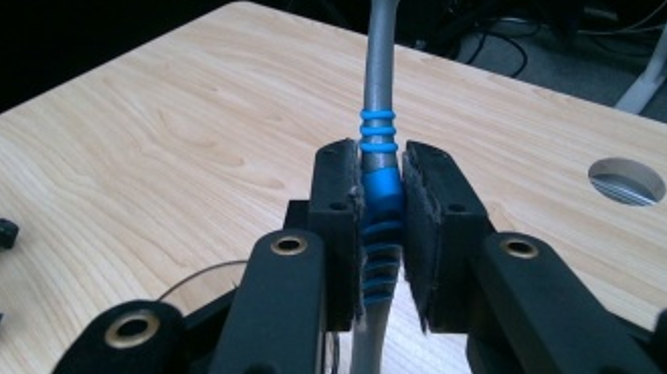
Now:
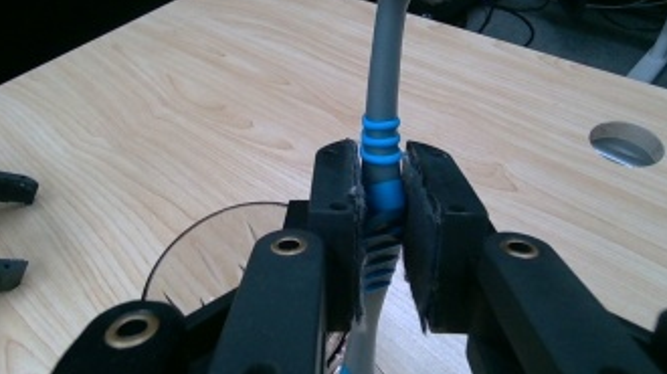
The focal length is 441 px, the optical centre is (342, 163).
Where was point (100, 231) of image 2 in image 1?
[81, 278]
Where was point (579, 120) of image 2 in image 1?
[577, 156]
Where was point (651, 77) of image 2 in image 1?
[644, 102]
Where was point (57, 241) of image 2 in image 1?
[36, 289]
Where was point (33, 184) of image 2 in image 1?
[13, 229]
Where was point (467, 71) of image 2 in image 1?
[462, 106]
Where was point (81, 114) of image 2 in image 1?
[68, 151]
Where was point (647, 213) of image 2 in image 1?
[652, 256]
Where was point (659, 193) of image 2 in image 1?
[663, 233]
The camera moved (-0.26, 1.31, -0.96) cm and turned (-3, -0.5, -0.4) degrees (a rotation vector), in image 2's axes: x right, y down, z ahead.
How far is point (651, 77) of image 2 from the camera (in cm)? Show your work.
Match in image 1: (644, 102)
Lens distortion: small
Corrected for the turn = (644, 102) rotated by (3, 0.5, 0.4) degrees = (653, 80)
Disparity in y = 80 - 77 = 3 px, too small to triangulate
Depth by eye ≈ 139.5 cm
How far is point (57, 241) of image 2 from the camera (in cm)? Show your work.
Match in image 1: (36, 289)
Lens distortion: small
Corrected for the turn = (36, 289) rotated by (3, 0.5, 0.4) degrees = (45, 262)
Disparity in y = 262 - 241 = 21 px
Pixels from centre = 262 - 163 = 99 px
Depth = (focal length * move down - pixels from centre * move ahead) / disparity = (441 * 1.31 - 99 * (-0.96)) / 21 = (577.71 - (-95.04)) / 21 = 672.75 / 21 = 32.0 cm
